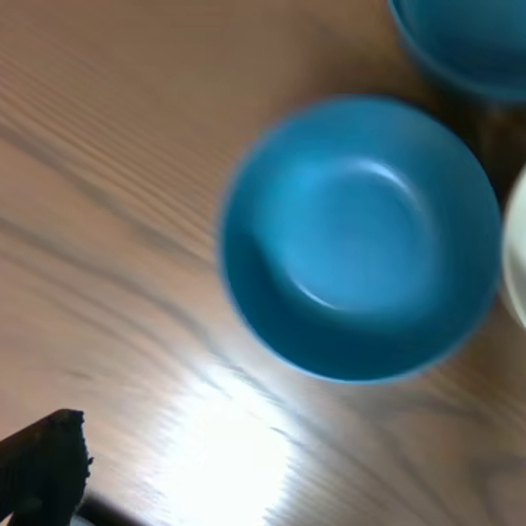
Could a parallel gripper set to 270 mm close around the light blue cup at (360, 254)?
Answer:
yes
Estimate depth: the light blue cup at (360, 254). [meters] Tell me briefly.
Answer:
Looking through the camera, the light blue cup at (360, 254) is about 0.331 m away.
